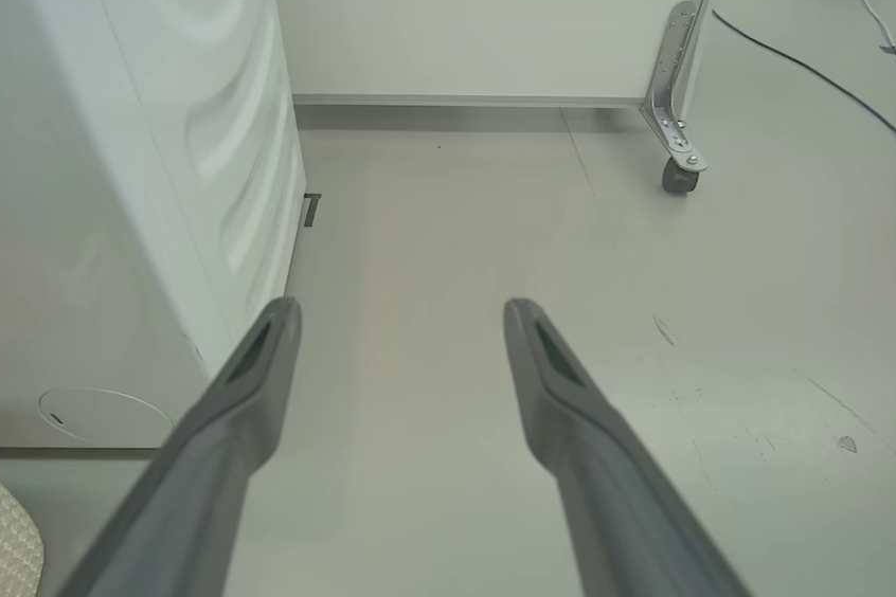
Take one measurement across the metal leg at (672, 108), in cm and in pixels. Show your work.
Real span ≈ 25.7 cm
Opposite edges: (668, 25), (677, 192)
Apparent span = √((677 - 668)² + (192 - 25)²) = 167 px
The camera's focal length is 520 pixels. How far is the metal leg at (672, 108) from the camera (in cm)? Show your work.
Distance from the camera = focal length × real span / apparent span = 520 × 25.7 / 167 = 80.0 cm
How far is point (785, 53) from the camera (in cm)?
116.2
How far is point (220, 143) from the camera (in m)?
0.44
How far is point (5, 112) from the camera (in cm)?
24.5
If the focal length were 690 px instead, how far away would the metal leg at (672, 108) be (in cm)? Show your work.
Distance from the camera = focal length × real span / apparent span = 690 × 25.7 / 167 = 106.2 cm
